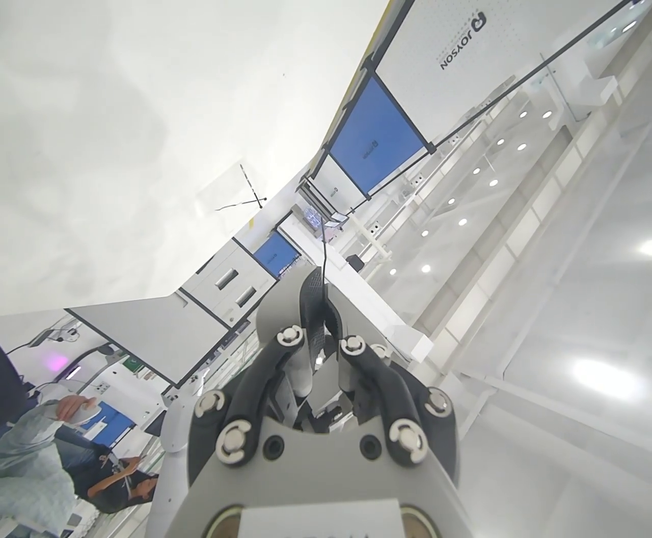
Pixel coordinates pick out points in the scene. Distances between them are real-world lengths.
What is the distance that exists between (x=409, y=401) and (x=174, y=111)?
255mm

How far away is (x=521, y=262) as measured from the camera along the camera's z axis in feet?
11.25

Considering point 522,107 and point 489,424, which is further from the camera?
point 522,107

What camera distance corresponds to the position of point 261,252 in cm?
369.0

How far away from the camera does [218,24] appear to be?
153 millimetres

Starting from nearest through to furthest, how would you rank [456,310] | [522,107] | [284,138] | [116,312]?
[284,138]
[116,312]
[456,310]
[522,107]

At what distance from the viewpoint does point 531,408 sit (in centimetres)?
252.8

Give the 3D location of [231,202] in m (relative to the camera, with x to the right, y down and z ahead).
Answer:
(-0.184, -0.167, 0.463)

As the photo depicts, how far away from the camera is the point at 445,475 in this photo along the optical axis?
5.4cm

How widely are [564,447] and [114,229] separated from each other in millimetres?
3668

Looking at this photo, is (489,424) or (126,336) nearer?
(126,336)

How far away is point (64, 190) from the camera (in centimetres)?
15.6

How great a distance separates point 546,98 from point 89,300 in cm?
595.6

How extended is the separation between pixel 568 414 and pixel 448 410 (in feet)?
11.31

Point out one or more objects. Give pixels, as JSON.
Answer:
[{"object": "black zip tie", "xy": [323, 260]}]

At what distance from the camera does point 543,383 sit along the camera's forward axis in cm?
246.8

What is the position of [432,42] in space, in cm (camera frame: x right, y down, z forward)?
(81.3, -179.7, 164.5)

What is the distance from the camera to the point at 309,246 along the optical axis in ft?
11.85
